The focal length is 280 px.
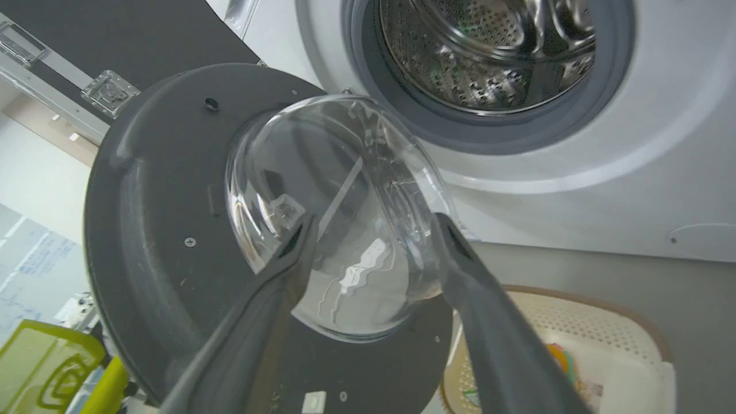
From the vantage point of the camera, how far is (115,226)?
0.194m

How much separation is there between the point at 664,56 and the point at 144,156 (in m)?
0.448

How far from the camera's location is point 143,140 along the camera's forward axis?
0.218 meters

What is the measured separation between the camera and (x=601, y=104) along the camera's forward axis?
29.8cm

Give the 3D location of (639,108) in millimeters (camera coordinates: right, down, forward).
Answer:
(284, -98, 279)

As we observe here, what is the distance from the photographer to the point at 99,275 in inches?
7.08

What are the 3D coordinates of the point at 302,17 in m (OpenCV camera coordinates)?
(-0.090, -0.265, 0.396)

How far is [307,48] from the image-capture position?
43.6cm

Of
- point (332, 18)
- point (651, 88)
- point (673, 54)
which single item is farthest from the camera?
point (332, 18)

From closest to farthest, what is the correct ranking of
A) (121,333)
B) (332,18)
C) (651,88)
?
(121,333) → (651,88) → (332,18)

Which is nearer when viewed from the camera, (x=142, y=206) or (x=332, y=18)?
(x=142, y=206)

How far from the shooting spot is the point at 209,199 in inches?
9.11

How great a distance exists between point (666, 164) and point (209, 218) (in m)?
0.462

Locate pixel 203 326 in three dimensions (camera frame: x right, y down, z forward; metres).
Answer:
(-0.112, 0.085, 0.191)

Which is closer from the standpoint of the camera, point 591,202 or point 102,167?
point 102,167

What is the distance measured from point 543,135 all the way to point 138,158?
446 millimetres

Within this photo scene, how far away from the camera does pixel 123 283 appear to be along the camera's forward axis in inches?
7.29

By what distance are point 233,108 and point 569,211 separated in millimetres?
491

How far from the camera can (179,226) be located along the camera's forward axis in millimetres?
210

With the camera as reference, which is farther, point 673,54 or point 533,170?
point 533,170

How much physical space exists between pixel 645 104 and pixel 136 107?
477mm

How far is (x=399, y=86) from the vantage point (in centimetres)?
50.3

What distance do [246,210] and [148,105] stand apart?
0.396 ft
